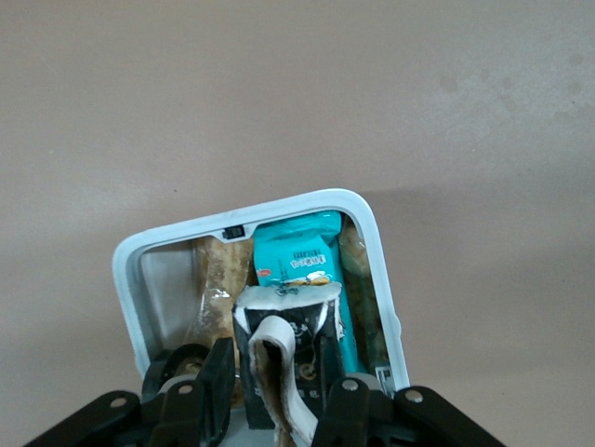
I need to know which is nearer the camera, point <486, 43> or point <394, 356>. point <394, 356>
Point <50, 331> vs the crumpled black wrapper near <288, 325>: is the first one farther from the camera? yes
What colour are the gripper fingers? Black
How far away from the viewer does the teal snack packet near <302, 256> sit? 7.7 inches
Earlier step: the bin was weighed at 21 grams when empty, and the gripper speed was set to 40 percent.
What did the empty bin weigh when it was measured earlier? 21 grams
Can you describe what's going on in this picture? A container holding several packets sits on a plain, light brownish surface. Black gripper fingers reach in from the bottom of the view, close to a black and white packet at the near side of the container.
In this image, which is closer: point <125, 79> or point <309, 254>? point <309, 254>
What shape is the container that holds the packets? Rectangular with rounded corners
